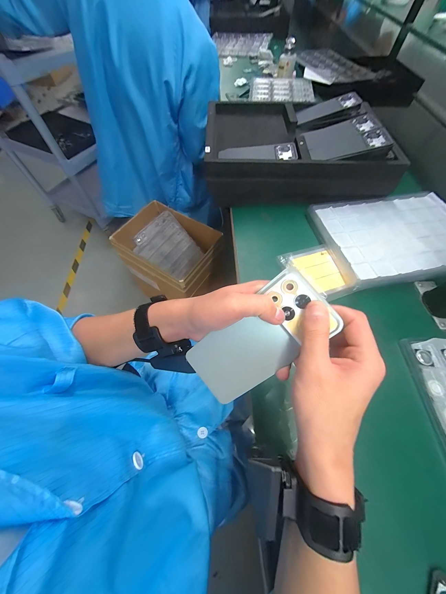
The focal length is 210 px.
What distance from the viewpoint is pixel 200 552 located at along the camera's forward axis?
23.7 cm

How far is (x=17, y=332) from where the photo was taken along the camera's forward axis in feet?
0.711

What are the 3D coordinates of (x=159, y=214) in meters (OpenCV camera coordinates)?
(-0.279, -0.362, 0.946)

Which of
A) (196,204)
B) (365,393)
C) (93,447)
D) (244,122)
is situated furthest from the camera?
(196,204)

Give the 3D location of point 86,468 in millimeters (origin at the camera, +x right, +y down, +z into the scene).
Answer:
(-128, 161, 201)

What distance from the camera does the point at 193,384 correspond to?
425 mm

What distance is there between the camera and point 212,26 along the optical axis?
1146 millimetres

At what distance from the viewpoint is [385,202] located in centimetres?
50.6

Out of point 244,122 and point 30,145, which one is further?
point 30,145

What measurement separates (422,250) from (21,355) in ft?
2.115

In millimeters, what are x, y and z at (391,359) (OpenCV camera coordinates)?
(280, 104, 358)

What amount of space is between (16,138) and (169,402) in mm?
1574

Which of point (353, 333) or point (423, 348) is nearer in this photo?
point (353, 333)

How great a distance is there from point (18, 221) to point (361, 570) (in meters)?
2.392

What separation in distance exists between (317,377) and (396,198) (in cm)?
57.6

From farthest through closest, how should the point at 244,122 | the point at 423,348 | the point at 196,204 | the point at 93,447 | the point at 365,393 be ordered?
the point at 196,204 → the point at 244,122 → the point at 423,348 → the point at 93,447 → the point at 365,393

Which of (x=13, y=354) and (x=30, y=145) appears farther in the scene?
(x=30, y=145)

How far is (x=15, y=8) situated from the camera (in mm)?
675

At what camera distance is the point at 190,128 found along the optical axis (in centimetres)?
75.1

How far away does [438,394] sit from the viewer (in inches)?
12.72

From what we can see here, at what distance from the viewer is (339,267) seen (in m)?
0.424

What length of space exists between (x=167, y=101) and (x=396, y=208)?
0.721 meters

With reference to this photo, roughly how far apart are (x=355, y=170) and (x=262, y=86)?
0.627 metres
